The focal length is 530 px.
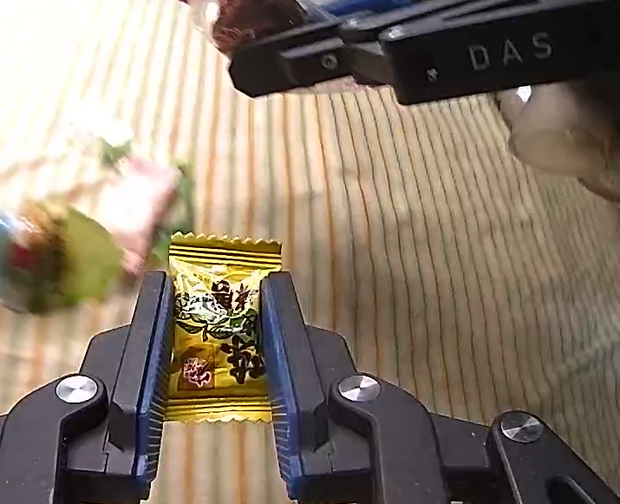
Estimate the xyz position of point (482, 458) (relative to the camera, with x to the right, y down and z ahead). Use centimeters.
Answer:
(2.8, 3.3, 7.7)

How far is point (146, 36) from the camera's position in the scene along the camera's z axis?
0.266 metres

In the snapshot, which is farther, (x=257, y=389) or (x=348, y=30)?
(x=348, y=30)

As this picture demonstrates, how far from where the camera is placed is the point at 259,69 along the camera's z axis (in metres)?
0.169

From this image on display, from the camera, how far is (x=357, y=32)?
13.9 centimetres

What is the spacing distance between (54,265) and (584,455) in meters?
0.262

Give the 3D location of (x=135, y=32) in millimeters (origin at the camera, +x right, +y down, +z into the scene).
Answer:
(-95, -120, 265)

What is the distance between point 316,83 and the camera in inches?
6.37

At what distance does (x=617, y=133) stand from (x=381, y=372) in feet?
0.423

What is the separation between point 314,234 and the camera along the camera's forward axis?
0.240m

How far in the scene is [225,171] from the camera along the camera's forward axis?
0.781 feet

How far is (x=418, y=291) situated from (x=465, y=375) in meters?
0.045

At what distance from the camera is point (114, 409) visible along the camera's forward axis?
3.03 inches

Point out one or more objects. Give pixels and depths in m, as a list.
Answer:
- yellow candy packet [219,337]: 0.116 m

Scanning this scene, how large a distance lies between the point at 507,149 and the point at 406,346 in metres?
0.182

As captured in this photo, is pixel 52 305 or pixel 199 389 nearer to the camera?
pixel 199 389

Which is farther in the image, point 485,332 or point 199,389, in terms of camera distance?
point 485,332

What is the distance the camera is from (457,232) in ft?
0.914
